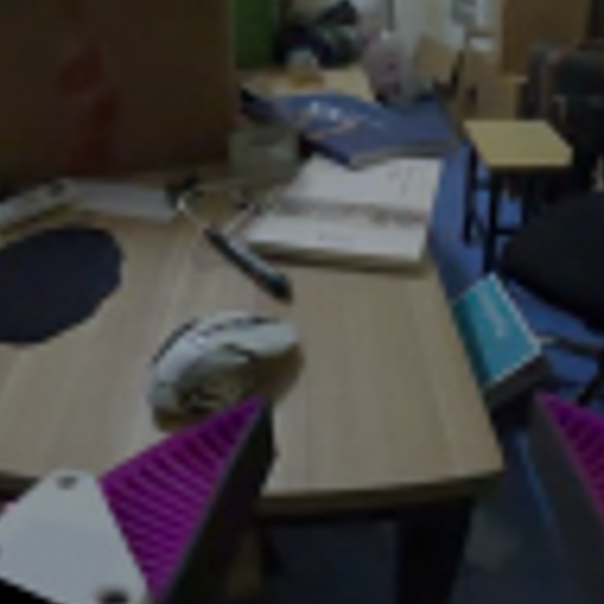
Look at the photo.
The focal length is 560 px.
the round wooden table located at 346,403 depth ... 0.39 metres
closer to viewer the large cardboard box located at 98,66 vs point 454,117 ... the large cardboard box located at 98,66
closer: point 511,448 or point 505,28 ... point 511,448
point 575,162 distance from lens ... 1.24 metres
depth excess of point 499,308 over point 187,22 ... 0.65 metres
